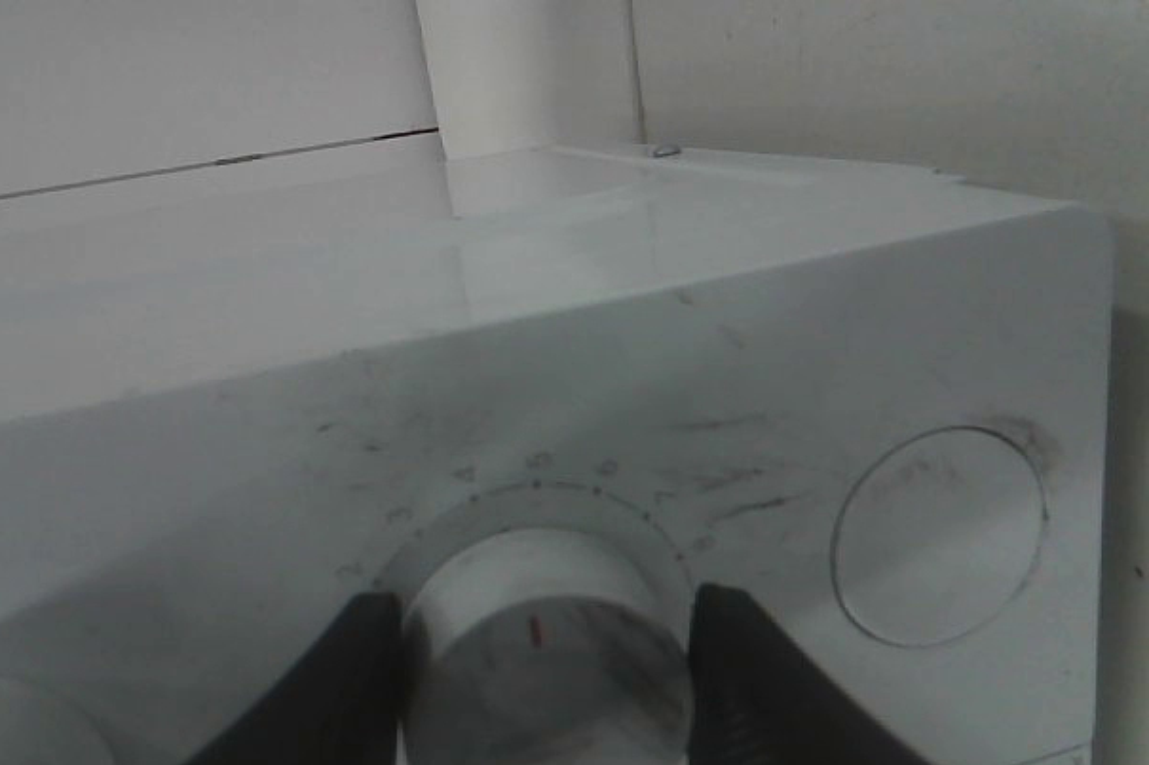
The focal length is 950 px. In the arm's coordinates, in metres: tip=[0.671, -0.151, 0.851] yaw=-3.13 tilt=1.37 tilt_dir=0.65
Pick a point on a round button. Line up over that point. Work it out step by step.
Round button: pixel (941, 526)
Spot straight below the gripper: (543, 665)
Offset right in the picture: about -0.008 m, ignoring height (the point only appears right of the landing spot because of the viewpoint)
Offset up in the picture: about -0.009 m, ignoring height (the point only appears above the landing spot because of the viewpoint)
Picture right, in the arm's axes = (cos(yaw), sin(yaw)) = (cos(-3.13), sin(-3.13)) = (-1.000, -0.012)
Picture up, in the arm's axes = (-sin(yaw), cos(yaw)) = (0.012, -1.000)
Move = offset right * picture right + offset up * picture up = -0.008 * (-1.000, -0.012) + (-0.009) * (0.012, -1.000) = (0.008, 0.009) m
Target = tip + move = (0.671, -0.151) + (0.008, 0.009) = (0.679, -0.142) m
Distance to move = sqrt(0.008^2 + 0.009^2) = 0.012 m
Lined up to begin with (within 0.02 m)? 0.012 < 0.02, so yes
